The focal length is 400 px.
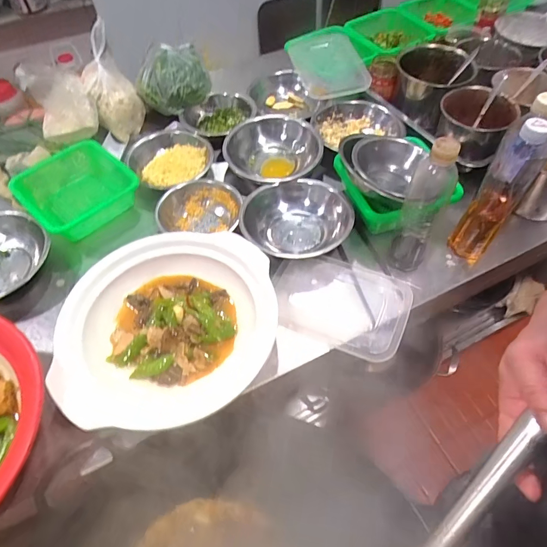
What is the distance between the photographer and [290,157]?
83.4 centimetres

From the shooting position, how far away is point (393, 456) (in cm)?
128.1

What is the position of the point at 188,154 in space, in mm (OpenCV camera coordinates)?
(-169, -238, 803)

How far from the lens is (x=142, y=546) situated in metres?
0.50

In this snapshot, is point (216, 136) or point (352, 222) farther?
point (216, 136)

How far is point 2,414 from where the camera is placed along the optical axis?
50.6 cm

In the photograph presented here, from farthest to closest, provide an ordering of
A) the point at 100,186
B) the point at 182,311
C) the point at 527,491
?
the point at 100,186
the point at 182,311
the point at 527,491

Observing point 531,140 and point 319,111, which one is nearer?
point 531,140

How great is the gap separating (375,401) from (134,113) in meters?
1.09

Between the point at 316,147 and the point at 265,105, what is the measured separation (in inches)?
9.68

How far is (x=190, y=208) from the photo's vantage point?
0.74 meters

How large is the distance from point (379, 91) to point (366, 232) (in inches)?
15.52

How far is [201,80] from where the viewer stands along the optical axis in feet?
2.82

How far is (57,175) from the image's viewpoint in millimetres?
772

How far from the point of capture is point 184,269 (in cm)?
63.3

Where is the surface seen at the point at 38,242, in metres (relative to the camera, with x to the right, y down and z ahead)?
(-0.403, -0.053, 0.687)

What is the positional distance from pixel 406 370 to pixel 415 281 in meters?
0.76

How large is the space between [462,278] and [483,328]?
77.7 cm

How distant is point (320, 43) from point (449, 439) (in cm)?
121.9

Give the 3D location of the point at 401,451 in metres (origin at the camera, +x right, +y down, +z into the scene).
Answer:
(0.412, 0.573, 1.288)

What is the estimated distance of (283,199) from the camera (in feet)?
2.32

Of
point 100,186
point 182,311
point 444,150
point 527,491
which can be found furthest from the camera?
point 100,186

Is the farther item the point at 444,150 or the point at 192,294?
the point at 192,294
